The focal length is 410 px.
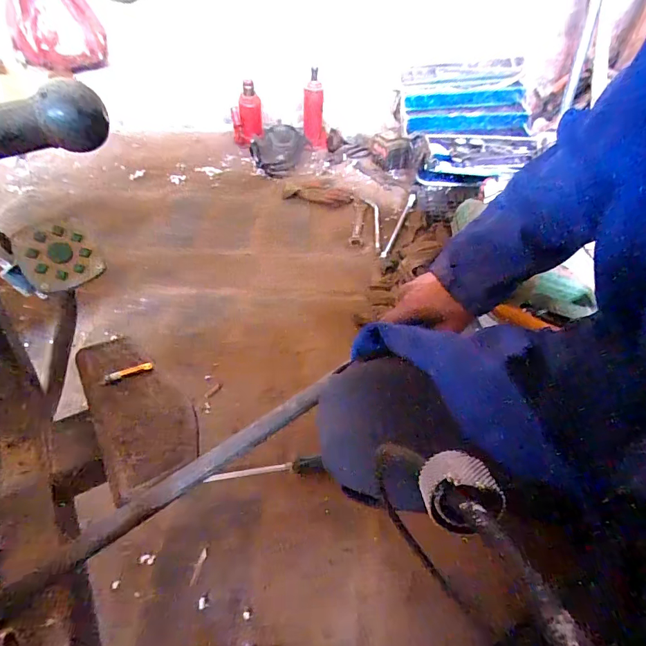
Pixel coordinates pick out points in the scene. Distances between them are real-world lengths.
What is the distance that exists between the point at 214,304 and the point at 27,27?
112.5cm

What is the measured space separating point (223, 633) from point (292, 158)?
139.4cm

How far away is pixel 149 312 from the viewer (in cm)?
93.5

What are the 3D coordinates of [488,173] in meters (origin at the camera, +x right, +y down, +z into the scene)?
(0.489, -0.440, 1.198)

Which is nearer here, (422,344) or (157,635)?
(422,344)

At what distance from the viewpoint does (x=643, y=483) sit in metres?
0.292

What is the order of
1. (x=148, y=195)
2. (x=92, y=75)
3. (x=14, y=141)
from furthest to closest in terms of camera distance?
(x=92, y=75) > (x=148, y=195) > (x=14, y=141)

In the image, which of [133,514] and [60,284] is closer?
[133,514]

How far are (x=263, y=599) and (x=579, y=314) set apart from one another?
0.718 meters

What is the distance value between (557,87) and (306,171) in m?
1.128

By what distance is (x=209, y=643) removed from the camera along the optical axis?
50.0 cm

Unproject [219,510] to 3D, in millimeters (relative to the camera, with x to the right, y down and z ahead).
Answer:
(-155, 280, 609)

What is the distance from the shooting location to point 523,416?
0.340 metres

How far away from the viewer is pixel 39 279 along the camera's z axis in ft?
1.384

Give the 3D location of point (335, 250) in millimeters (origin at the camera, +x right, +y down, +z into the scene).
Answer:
(35, -209, 1163)

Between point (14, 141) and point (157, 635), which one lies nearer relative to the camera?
point (14, 141)

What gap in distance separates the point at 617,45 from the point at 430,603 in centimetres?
210.3

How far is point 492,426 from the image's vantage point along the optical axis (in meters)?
0.348

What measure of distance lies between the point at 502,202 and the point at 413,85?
154.1 cm

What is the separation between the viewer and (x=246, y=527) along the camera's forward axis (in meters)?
0.601

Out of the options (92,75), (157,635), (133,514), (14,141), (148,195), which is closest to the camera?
(133,514)

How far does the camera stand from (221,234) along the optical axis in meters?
1.178

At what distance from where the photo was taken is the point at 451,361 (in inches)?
14.19
